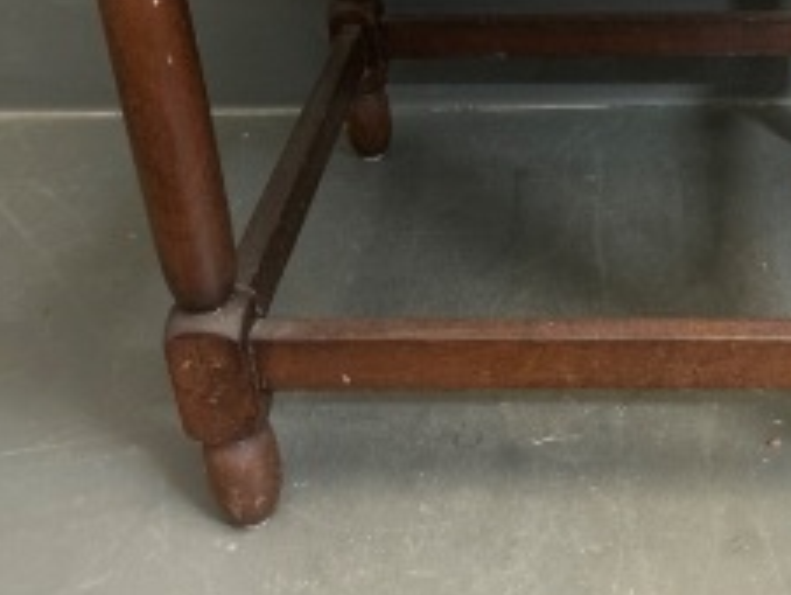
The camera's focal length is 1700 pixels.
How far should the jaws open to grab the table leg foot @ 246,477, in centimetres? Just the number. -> 3.5
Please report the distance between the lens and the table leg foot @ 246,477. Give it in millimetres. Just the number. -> 805
